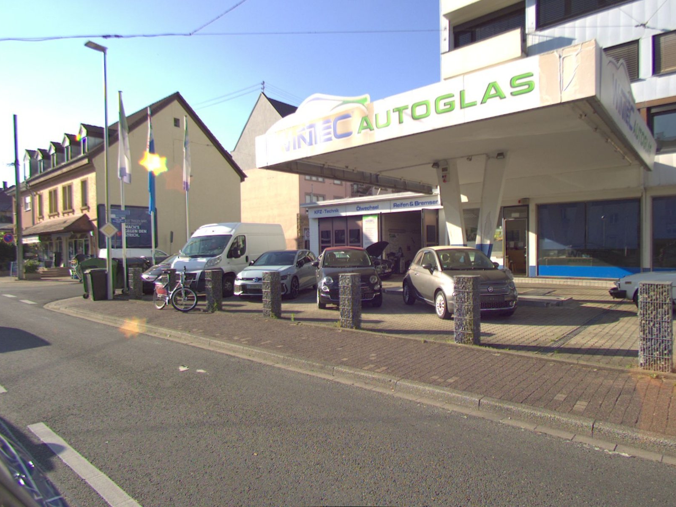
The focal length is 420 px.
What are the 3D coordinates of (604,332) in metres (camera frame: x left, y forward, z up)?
(-4.35, 6.72, -1.25)

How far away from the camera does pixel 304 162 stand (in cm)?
1178

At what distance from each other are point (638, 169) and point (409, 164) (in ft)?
24.8

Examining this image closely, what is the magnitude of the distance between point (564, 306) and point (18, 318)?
14.0 m

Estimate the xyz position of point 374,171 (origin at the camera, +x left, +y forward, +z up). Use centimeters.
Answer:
(-125, 1407, 265)

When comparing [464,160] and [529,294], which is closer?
[529,294]

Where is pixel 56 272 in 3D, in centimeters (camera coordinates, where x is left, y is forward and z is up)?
(1984, 3065, -133)

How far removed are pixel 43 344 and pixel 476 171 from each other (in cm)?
1281

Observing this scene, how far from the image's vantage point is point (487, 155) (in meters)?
11.5

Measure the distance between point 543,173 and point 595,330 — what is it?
30.6 feet

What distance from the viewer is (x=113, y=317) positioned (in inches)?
422

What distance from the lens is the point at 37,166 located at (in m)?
39.2

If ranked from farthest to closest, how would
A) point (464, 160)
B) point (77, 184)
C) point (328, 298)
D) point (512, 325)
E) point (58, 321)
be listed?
1. point (77, 184)
2. point (464, 160)
3. point (58, 321)
4. point (328, 298)
5. point (512, 325)

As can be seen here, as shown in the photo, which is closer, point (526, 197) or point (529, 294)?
point (529, 294)

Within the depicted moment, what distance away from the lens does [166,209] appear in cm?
3153

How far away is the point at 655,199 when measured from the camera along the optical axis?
1368 cm

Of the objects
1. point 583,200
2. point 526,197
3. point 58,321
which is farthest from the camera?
point 526,197

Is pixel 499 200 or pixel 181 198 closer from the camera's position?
pixel 499 200

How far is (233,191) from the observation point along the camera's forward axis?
3585 centimetres

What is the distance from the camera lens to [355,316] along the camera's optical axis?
7.67 meters

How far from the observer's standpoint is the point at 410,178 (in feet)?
50.8

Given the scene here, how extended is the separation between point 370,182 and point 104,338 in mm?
9279

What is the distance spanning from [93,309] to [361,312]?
29.2ft
